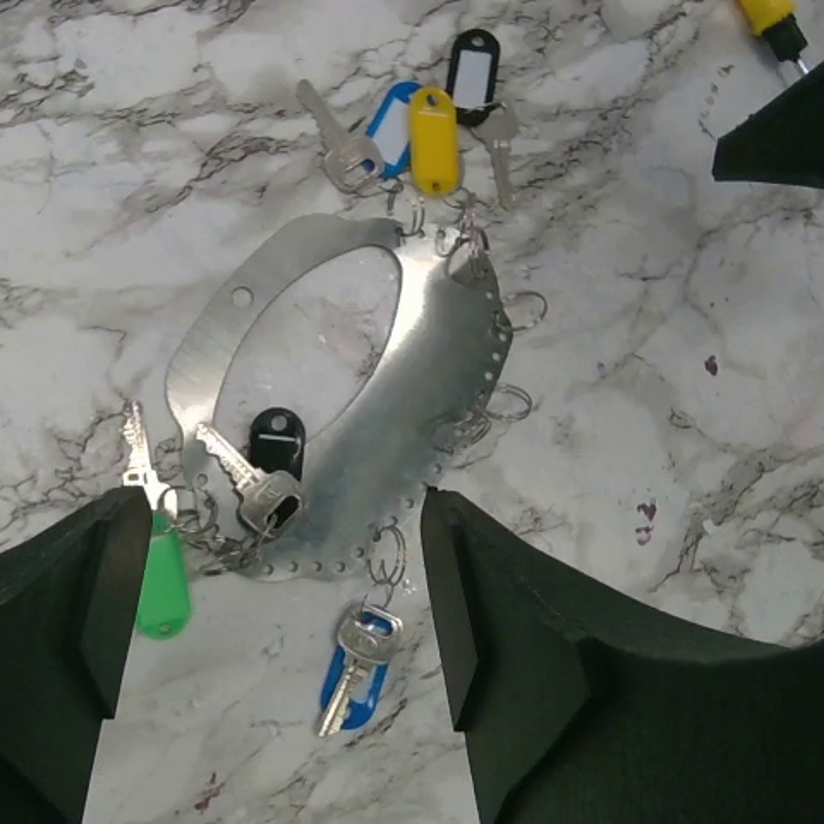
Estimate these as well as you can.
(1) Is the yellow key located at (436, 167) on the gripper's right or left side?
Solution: From the hand's current position, the yellow key located at (436, 167) is to the right.
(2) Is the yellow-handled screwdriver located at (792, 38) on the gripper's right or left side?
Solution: From the hand's current position, the yellow-handled screwdriver located at (792, 38) is to the right.
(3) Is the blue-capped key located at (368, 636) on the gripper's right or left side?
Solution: From the hand's current position, the blue-capped key located at (368, 636) is to the right.
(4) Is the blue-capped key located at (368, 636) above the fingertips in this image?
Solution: No.
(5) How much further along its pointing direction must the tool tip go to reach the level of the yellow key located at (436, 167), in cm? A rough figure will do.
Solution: Along the gripper's pointing direction, the yellow key located at (436, 167) lies ahead of the fingertips by 19 centimetres.
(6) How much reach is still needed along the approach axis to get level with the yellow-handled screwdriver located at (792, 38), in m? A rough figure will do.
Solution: The gripper's remaining advance to be level with the yellow-handled screwdriver located at (792, 38) is 0.28 metres.
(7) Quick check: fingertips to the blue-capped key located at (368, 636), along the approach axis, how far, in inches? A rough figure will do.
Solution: Measured along the approach axis, the fingertips are short of the blue-capped key located at (368, 636) by 1 inch.
